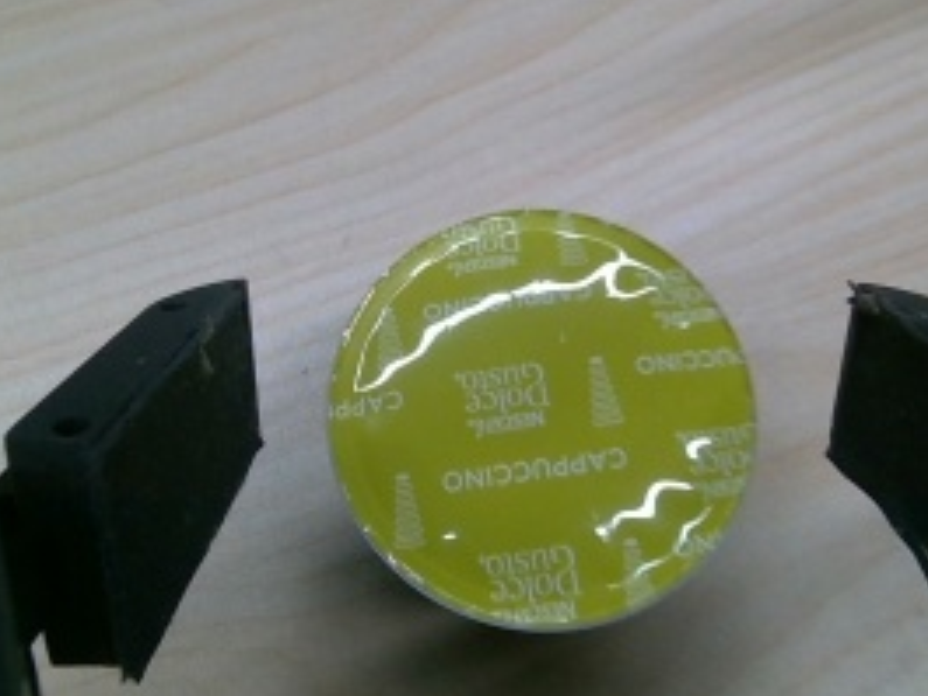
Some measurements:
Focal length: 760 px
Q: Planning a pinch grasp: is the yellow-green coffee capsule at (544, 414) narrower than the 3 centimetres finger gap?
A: no
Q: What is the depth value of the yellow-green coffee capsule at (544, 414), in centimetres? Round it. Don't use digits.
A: nine centimetres
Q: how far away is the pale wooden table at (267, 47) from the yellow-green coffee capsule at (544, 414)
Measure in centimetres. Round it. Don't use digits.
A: twelve centimetres
